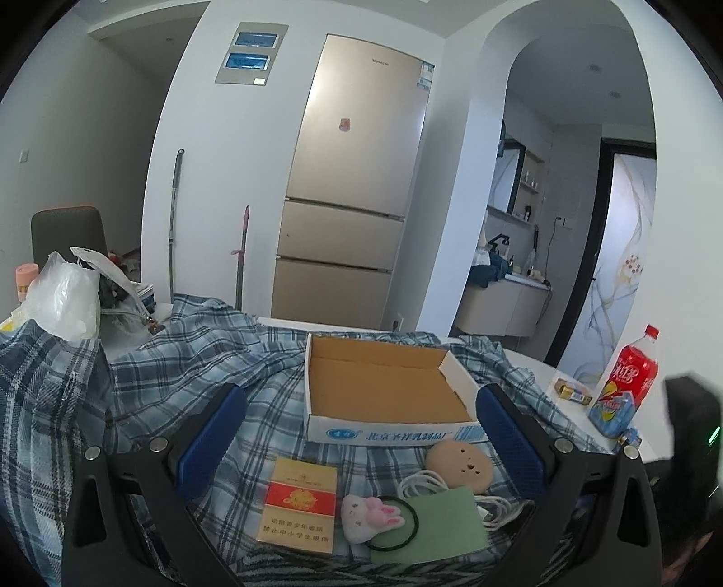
Estimate how far the spot at pixel 582,299 lies from the spot at pixel 268,262 in the physical scene. In cm, please. Tell me briefly.
Answer: The distance from the spot at pixel 268,262 to the spot at pixel 582,299 is 218.1 centimeters.
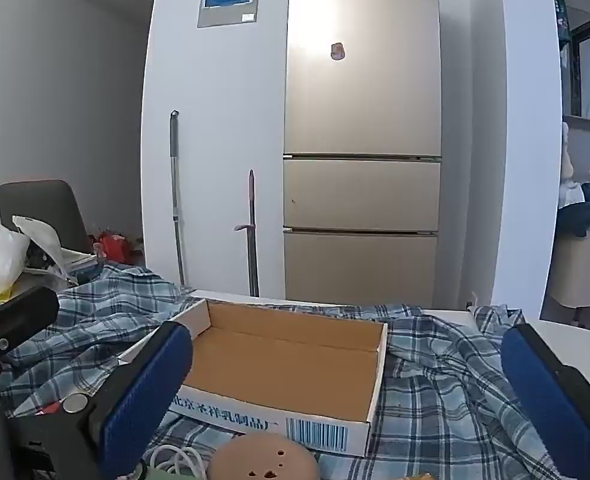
Estimate how far the spot at pixel 446,419 lies from the spot at pixel 164,18 in the physical scene. In cm, please. Tell me briefly.
Answer: The distance from the spot at pixel 164,18 to the spot at pixel 446,419 is 211.0 centimeters.
